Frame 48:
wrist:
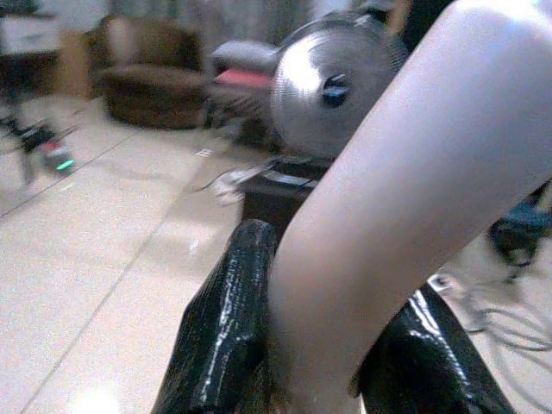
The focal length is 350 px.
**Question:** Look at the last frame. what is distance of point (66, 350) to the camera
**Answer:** 0.807 metres

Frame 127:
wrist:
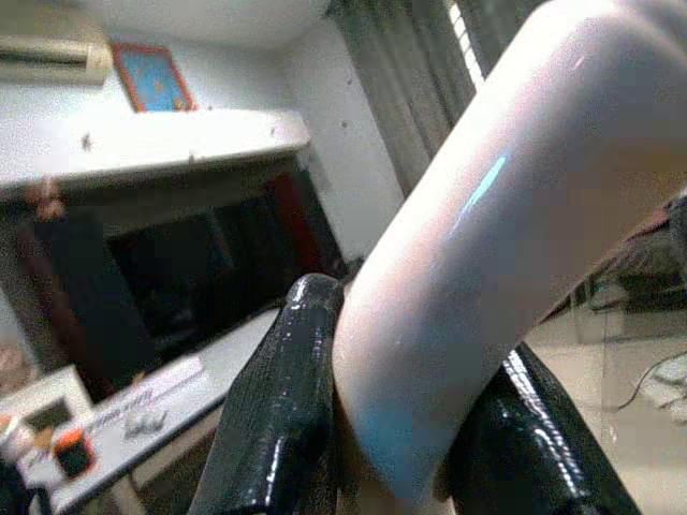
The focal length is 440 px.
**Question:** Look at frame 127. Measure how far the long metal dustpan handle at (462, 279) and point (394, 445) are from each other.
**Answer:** 0.026 metres

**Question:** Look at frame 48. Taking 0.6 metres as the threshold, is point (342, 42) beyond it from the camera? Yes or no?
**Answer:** yes

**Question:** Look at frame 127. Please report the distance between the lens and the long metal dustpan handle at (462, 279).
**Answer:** 0.056 metres

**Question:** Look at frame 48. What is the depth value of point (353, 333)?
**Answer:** 0.059 metres

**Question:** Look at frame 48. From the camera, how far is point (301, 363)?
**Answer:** 0.063 metres

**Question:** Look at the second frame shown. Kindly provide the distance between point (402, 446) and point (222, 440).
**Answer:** 0.025 metres

